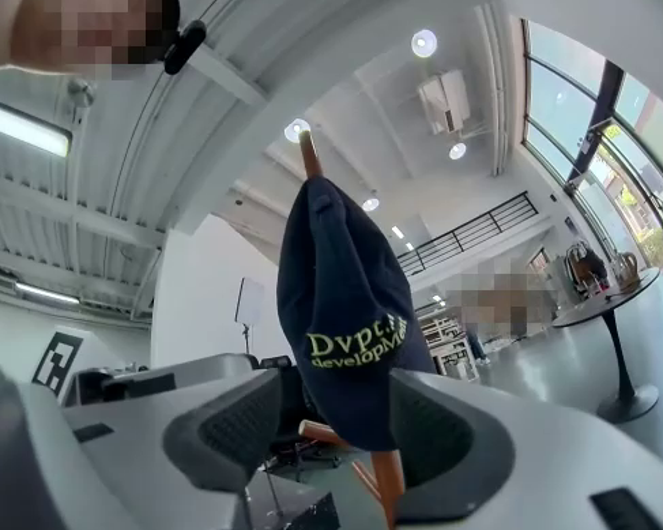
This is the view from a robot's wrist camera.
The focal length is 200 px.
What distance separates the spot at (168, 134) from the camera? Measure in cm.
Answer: About 118.2 cm.
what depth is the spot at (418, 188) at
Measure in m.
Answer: About 6.045 m.
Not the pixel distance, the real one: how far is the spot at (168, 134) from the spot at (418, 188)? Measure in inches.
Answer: About 253.8 in.
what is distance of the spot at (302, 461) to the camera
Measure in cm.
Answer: About 140.0 cm.
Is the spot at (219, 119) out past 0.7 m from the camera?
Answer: Yes.
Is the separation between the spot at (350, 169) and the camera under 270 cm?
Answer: No.
